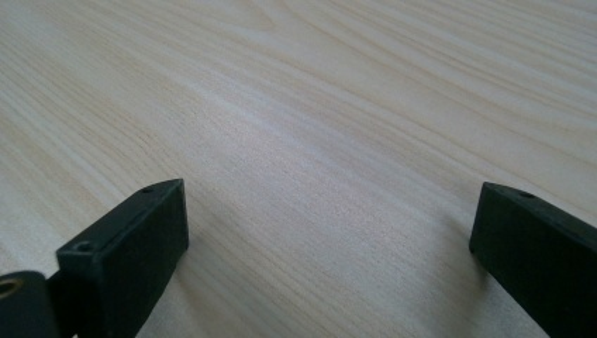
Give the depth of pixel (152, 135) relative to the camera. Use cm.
It's about 11.9 centimeters away.
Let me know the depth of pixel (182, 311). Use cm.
9.0 centimeters or so.
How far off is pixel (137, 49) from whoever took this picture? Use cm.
It's 14.0 centimeters away.
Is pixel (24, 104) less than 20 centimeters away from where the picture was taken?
yes
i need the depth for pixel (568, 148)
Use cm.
Maybe 11.5 centimeters.
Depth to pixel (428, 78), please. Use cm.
Estimated at 13.1 centimeters.
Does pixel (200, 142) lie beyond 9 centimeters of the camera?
yes
